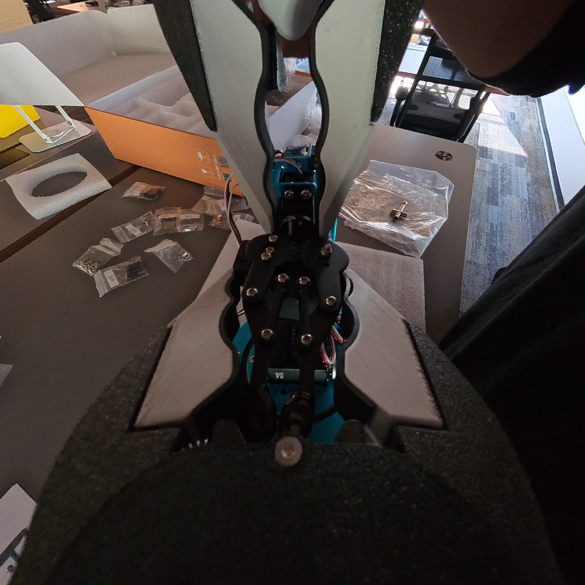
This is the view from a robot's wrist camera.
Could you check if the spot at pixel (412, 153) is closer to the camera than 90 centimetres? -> Yes
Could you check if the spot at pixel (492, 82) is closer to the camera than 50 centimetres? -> Yes
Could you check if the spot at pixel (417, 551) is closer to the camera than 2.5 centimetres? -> No
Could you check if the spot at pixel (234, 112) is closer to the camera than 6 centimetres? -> No
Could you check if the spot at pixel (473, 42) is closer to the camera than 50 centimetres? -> Yes
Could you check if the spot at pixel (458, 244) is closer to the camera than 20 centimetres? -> No
